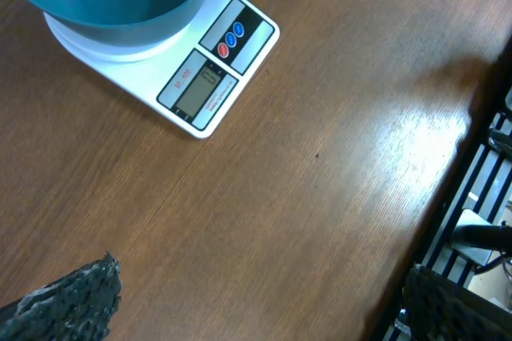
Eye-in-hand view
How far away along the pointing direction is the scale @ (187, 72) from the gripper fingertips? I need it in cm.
25.0

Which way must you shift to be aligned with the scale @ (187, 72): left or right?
left

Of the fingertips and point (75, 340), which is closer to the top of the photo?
the fingertips

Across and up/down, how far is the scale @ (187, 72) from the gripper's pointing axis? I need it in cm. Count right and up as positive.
-8.0, 2.5

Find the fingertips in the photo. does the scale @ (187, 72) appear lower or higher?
higher

